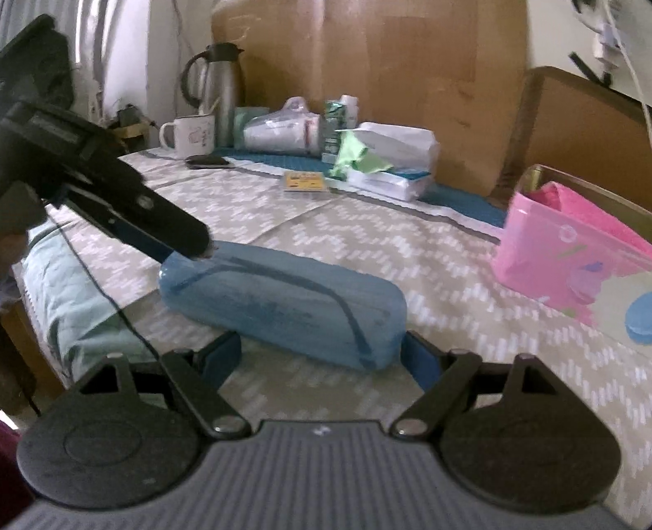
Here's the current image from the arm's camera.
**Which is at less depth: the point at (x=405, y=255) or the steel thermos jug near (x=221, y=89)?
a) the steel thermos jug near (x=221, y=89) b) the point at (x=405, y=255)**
b)

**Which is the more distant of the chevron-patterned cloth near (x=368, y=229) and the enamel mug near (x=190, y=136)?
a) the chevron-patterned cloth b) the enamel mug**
b)

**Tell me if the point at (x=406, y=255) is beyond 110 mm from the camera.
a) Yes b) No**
a)

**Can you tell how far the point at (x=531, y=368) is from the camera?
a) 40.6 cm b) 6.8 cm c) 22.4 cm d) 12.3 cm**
b)

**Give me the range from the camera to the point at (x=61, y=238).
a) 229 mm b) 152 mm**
a)

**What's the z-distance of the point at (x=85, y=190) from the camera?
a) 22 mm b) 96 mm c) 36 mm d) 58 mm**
b)

